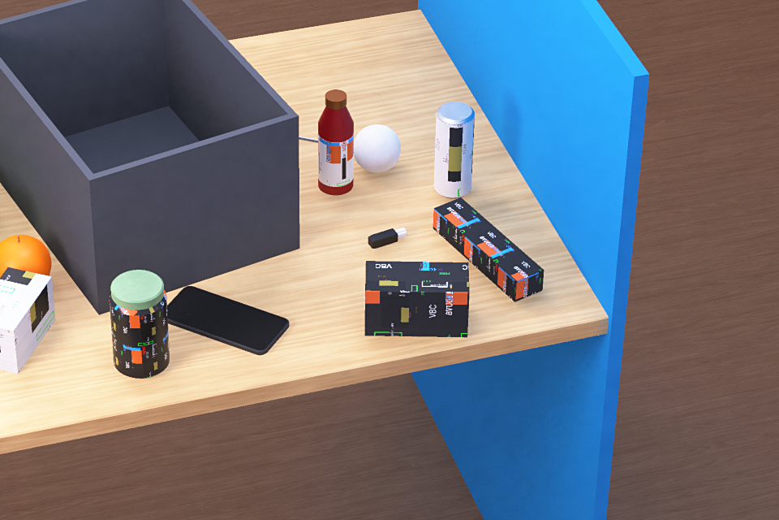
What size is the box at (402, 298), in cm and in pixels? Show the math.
True span ~ 13.3 cm
Edge pixels: (365, 298), (468, 299)
Span in pixels = sqrt((468 - 365)**2 + (299 - 298)**2) = 103 px
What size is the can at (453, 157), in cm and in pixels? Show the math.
True span ~ 13.9 cm
Edge pixels: (452, 198), (455, 102)
Span in pixels = sqrt((455 - 452)**2 + (198 - 102)**2) = 96 px
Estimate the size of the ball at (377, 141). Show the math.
True span ~ 6.7 cm
Edge pixels: (377, 124), (377, 172)
Span in pixels = 172 - 124 = 48 px
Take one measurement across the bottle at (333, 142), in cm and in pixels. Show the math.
True span ~ 4.8 cm
Edge pixels: (318, 142), (353, 142)
Span in pixels = 353 - 318 = 35 px
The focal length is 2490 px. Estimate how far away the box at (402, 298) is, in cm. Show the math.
Depth = focal length * true span / span in pixels = 2490 * 13.3 / 103 = 321.5 cm
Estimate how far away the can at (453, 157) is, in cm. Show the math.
Depth = focal length * true span / span in pixels = 2490 * 13.9 / 96 = 360.5 cm
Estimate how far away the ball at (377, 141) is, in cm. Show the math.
Depth = focal length * true span / span in pixels = 2490 * 6.7 / 48 = 347.6 cm
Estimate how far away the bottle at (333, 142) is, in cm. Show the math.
Depth = focal length * true span / span in pixels = 2490 * 4.8 / 35 = 341.5 cm
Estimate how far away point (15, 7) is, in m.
5.245
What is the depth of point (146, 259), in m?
3.267
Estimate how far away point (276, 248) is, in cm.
337.6
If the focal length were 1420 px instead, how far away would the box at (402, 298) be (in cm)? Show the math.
Depth = focal length * true span / span in pixels = 1420 * 13.3 / 103 = 183.4 cm
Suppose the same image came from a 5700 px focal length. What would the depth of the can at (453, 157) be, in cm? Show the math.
Depth = focal length * true span / span in pixels = 5700 * 13.9 / 96 = 825.3 cm
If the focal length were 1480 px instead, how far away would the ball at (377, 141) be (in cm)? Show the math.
Depth = focal length * true span / span in pixels = 1480 * 6.7 / 48 = 206.6 cm
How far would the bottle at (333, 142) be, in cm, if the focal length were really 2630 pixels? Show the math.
Depth = focal length * true span / span in pixels = 2630 * 4.8 / 35 = 360.7 cm
